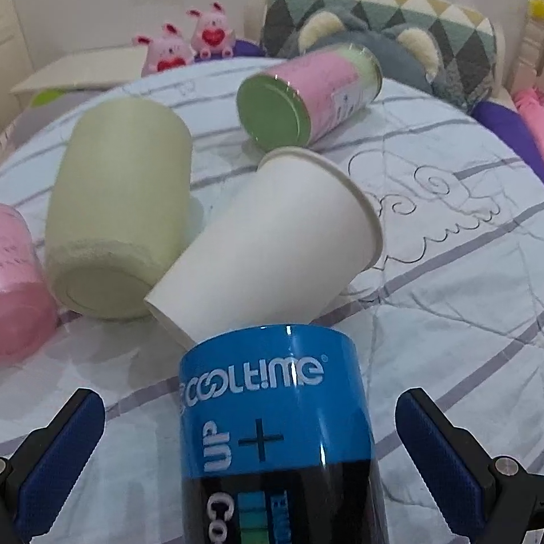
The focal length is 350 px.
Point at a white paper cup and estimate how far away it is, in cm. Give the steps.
Location: (301, 232)
Endpoints: (215, 218), (322, 309)
Size in the image = √((322 - 215)² + (309 - 218)²) = 140 px
Physical size ≈ 5.7 cm
Distance from the camera = focal length × physical size / size in the image = 350 × 5.7 / 140 = 14.2 cm
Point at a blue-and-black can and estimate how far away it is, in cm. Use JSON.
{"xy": [282, 490], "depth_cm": 7.7}
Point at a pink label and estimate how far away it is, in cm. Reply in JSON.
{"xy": [326, 82], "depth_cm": 21.9}
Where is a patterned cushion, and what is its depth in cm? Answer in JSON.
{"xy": [463, 33], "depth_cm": 61.6}
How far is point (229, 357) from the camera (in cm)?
10.0
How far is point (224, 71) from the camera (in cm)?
35.5
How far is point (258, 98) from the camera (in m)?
0.224
